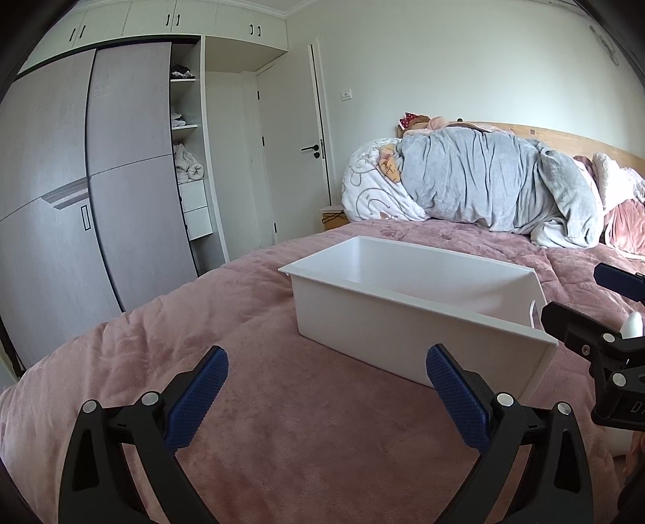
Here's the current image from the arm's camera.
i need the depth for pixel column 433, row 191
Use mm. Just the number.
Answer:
814
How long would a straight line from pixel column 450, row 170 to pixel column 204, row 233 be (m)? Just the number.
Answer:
1.557
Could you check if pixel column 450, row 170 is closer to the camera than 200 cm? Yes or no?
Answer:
Yes.
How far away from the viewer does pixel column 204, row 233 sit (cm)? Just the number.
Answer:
159.5
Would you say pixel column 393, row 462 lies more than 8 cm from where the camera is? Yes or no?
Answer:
Yes.
